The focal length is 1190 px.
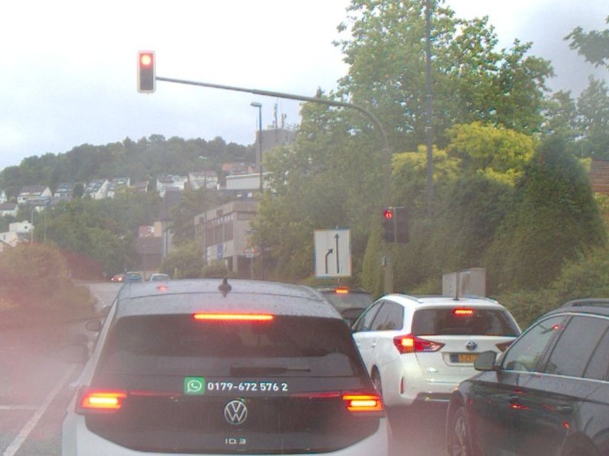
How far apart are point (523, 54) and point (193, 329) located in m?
54.6

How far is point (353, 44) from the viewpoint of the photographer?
5996cm

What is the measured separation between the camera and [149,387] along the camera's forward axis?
5.77m

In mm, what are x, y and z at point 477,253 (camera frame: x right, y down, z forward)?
(4177, 604, 29523)

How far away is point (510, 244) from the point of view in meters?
27.4

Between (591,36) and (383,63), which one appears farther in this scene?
(383,63)

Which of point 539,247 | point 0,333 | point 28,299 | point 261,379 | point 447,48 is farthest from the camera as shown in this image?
point 447,48

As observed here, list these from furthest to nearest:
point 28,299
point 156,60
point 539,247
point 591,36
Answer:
1. point 28,299
2. point 156,60
3. point 539,247
4. point 591,36

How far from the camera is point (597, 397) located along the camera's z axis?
676cm

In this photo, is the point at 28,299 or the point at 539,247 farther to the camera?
the point at 28,299

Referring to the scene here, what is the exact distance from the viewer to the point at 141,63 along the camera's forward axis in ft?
95.5

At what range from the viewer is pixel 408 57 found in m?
53.2

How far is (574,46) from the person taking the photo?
16.1m

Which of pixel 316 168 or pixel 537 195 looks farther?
pixel 316 168

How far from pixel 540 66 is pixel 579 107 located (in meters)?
22.6

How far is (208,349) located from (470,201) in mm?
25070

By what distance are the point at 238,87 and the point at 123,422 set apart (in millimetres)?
24392

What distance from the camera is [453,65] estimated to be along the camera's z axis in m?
56.8

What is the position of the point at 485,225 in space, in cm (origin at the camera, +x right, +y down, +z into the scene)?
(438, -5, 2966)

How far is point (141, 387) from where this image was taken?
5.71 metres

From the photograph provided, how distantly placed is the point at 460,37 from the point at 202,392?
179 ft

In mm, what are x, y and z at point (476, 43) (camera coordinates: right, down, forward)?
(8256, -8480, 59359)

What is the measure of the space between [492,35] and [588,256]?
113 feet
